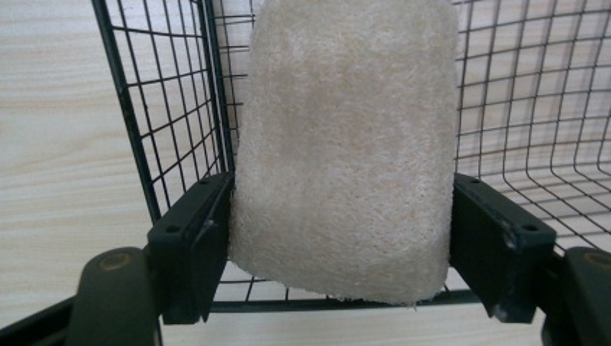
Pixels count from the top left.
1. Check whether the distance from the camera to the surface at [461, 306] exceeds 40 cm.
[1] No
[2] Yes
1
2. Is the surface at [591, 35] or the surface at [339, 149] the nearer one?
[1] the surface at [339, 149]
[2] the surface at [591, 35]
1
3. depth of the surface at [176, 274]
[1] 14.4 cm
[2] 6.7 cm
2
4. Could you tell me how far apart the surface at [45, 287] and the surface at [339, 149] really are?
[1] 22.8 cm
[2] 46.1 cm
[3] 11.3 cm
1
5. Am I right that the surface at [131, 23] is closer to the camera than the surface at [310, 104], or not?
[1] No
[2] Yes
1
